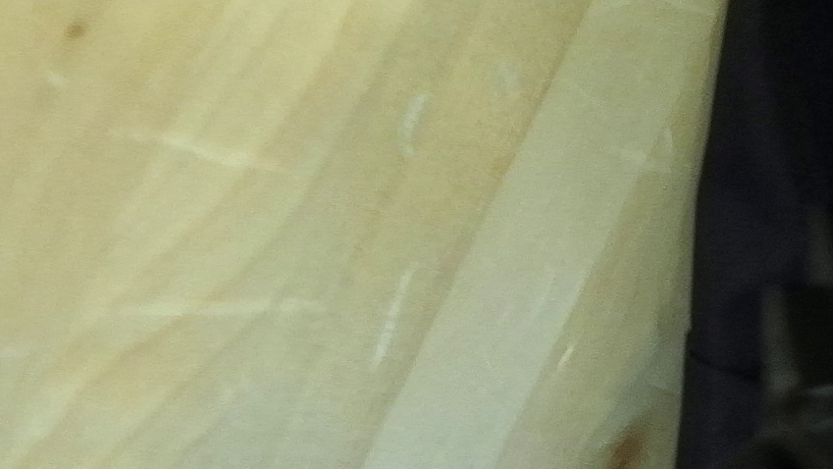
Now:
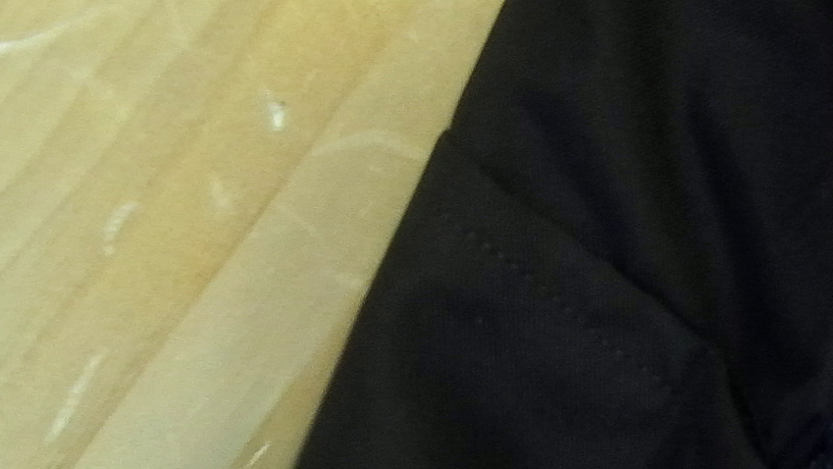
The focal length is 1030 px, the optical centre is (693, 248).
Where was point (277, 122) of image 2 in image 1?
out of view
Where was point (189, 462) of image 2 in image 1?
[502, 377]
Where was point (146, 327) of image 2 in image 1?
[451, 233]
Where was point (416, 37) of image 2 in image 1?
out of view
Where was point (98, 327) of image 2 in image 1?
[407, 239]
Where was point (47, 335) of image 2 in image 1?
[359, 254]
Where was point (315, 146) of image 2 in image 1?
[591, 8]
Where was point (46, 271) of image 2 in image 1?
[352, 182]
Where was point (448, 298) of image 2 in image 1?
[773, 147]
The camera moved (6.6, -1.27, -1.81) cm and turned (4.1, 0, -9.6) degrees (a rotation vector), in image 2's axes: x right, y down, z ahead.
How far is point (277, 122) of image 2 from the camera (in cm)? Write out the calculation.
In image 1: out of view, so can't triangulate
Estimated depth: about 20.8 cm
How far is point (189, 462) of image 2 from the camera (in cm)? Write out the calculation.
In image 1: (502, 377)
Lens distortion: small
Without the rotation = (502, 377) rotated by (-4.1, 0, 9.6) degrees = (475, 418)
Parallax in x = 475 - 189 = 286 px
Pixels from centre = 475 - 693 = -218 px
Depth = (focal length * move right - pixels from centre * move ahead) / parallax = (1030 * 6.6 - (-218) * (-1.81)) / 286 = (6798 - 394.58) / 286 = 6403.42 / 286 = 22.4 cm
